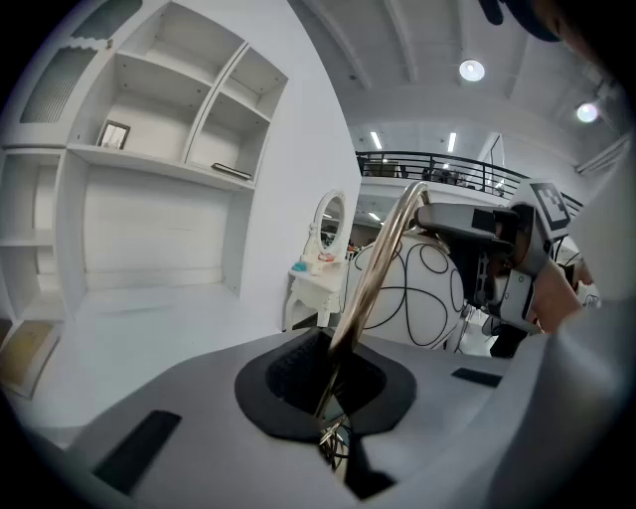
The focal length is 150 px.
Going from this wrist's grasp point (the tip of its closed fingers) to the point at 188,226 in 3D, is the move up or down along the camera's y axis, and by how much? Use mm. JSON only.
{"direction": "up", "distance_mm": 187}

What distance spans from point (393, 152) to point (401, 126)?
1.000 m

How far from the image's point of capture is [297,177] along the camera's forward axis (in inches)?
41.96

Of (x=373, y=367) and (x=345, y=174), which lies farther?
(x=345, y=174)

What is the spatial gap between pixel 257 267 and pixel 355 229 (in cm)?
527.7

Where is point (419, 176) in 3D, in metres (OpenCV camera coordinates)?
(2.846, -2.200, 3.483)

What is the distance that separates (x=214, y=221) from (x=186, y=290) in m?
0.374

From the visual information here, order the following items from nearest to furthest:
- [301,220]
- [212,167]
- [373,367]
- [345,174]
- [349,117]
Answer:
[373,367], [212,167], [301,220], [345,174], [349,117]

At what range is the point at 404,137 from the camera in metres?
3.554

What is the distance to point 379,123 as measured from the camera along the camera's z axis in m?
3.508

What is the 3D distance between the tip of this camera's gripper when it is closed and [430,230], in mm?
131

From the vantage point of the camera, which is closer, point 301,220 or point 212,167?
point 212,167

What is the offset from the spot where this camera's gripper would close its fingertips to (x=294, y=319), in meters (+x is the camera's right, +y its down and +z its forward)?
(-0.250, 0.603, 1.313)

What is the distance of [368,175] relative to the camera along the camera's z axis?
3821mm

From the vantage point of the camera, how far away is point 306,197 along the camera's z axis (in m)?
1.212

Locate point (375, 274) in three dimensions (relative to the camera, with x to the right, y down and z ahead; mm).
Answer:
(29, 11, 75)

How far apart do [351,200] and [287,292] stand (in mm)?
1420

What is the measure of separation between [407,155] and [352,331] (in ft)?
16.859

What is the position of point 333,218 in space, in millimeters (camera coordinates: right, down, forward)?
(176, -437, 1776)

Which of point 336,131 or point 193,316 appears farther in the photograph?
point 336,131

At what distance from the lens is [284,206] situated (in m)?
1.044

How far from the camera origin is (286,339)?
86 millimetres

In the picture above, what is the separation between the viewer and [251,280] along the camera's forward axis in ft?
3.155

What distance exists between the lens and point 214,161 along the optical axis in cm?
58.0

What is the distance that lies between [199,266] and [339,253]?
149.6cm

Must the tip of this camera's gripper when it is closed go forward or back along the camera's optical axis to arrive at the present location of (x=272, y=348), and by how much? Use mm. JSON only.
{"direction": "back", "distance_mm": 35}

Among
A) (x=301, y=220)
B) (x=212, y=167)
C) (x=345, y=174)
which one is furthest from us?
(x=345, y=174)
